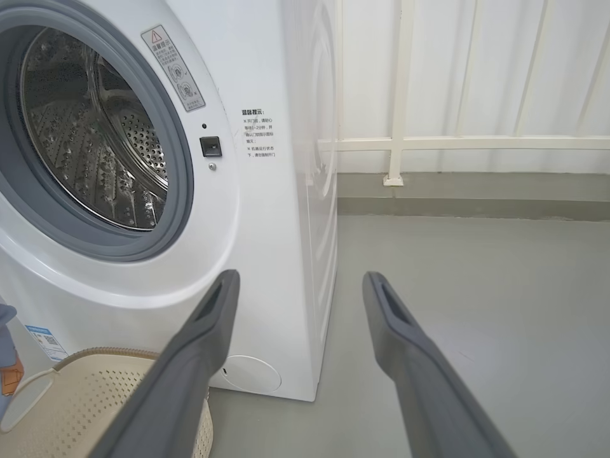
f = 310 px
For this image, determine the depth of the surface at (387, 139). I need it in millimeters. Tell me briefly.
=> The depth of the surface at (387, 139) is 1086 millimeters.
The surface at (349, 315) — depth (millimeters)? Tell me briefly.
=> In this image, the depth of the surface at (349, 315) is roughly 721 millimeters.
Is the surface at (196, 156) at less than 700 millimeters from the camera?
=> yep
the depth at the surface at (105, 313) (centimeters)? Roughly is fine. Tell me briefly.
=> The surface at (105, 313) appears at a camera distance of 49 centimeters.
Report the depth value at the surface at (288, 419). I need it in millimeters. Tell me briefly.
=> In this image, the depth of the surface at (288, 419) is roughly 522 millimeters.
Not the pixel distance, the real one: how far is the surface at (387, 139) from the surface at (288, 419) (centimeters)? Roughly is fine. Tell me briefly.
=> Measured point to point, the surface at (387, 139) and the surface at (288, 419) are 90 centimeters apart.
